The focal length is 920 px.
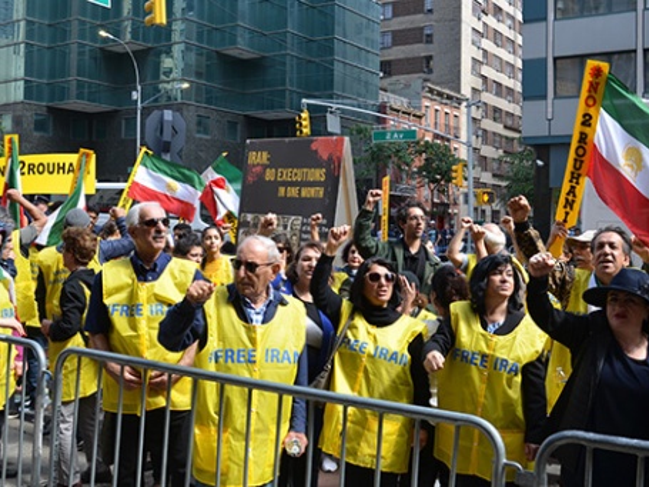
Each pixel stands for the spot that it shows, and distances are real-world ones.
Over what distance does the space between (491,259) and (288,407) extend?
4.08ft

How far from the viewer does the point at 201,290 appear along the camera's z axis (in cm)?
405

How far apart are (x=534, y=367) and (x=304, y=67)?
51.9 meters

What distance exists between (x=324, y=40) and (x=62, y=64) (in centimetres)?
1545

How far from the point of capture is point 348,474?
4562 millimetres

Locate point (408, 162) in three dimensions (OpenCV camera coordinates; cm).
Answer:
(506, -488, 5506)

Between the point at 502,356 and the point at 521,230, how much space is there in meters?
1.88

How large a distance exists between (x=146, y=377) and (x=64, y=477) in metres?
1.81

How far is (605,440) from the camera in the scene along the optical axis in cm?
293

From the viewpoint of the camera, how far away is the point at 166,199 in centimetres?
1162

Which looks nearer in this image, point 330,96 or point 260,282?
point 260,282

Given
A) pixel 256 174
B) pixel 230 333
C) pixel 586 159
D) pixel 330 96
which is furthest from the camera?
pixel 330 96

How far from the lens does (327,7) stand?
181 feet

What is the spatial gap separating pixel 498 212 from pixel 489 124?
7.64 meters

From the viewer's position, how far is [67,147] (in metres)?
54.9

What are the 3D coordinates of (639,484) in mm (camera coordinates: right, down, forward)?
(1045, 799, 3034)

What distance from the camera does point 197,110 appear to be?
50.9 metres

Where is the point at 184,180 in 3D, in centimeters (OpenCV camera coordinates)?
(-178, -80, 1168)

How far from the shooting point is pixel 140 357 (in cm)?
442

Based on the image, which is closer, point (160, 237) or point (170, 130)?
point (160, 237)

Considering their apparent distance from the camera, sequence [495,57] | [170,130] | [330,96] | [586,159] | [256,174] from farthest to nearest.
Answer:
[495,57]
[330,96]
[170,130]
[256,174]
[586,159]

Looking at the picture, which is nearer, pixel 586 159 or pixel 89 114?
pixel 586 159

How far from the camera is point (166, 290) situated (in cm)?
494
